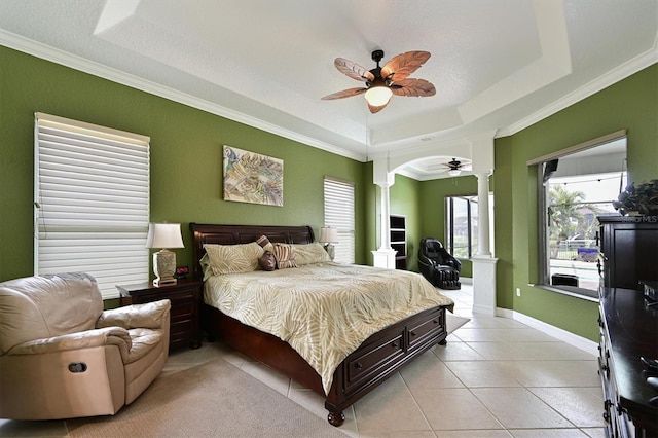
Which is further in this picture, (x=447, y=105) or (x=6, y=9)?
(x=447, y=105)

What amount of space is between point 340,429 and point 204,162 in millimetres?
3316

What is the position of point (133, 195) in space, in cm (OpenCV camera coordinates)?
(-216, -25, 312)

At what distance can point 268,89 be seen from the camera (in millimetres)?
3725

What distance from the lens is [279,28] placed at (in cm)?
266

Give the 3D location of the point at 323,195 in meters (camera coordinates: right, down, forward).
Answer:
(-0.11, -0.44, 5.38)

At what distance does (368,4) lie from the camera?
234cm

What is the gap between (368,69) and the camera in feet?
10.7

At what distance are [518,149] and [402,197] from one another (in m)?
3.40

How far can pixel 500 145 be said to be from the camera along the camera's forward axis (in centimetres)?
455

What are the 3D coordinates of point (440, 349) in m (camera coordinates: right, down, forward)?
(1.27, 1.48, 3.23)

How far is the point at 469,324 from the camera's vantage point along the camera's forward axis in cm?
408

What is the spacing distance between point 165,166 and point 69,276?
151cm

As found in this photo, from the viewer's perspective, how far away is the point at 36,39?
2.52 m

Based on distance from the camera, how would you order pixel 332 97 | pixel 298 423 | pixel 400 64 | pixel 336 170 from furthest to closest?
pixel 336 170
pixel 332 97
pixel 400 64
pixel 298 423

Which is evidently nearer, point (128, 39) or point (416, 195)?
point (128, 39)

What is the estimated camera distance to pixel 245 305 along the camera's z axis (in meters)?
2.70

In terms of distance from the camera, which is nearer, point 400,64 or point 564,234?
point 400,64

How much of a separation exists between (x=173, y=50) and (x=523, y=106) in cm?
420

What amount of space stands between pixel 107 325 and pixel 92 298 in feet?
0.87

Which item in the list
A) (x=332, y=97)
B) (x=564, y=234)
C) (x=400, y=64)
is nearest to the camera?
(x=400, y=64)

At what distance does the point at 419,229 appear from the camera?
27.2ft

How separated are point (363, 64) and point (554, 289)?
12.2 ft
